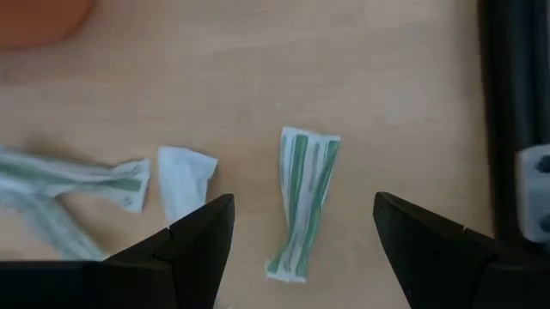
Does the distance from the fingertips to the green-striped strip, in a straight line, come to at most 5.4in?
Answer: Yes
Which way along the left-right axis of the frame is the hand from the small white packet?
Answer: right
